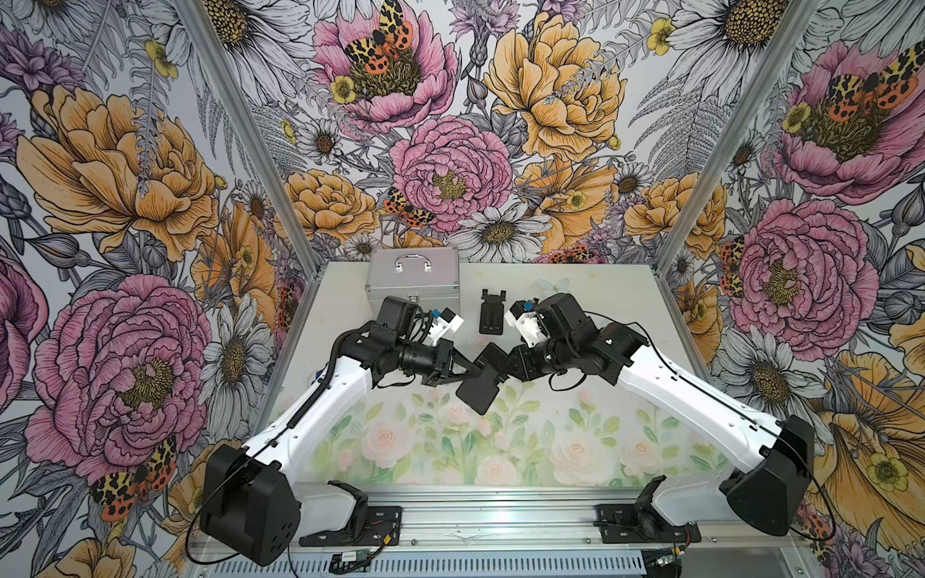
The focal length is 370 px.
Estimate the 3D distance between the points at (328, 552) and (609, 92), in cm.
117.3
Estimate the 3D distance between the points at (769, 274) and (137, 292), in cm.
125.2
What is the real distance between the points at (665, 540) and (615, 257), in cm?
83.0
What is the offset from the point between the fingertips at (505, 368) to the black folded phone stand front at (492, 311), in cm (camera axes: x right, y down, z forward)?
-1.2, -10.8, 27.4
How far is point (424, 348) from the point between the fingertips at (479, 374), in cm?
12.2
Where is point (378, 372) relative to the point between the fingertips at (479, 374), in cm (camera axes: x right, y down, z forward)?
-16.1, -3.2, -13.1
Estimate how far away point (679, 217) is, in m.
1.131
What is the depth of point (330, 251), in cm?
123.7
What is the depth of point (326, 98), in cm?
86.5
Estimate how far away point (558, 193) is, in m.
1.066
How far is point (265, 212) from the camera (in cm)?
100.8
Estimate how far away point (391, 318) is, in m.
0.626
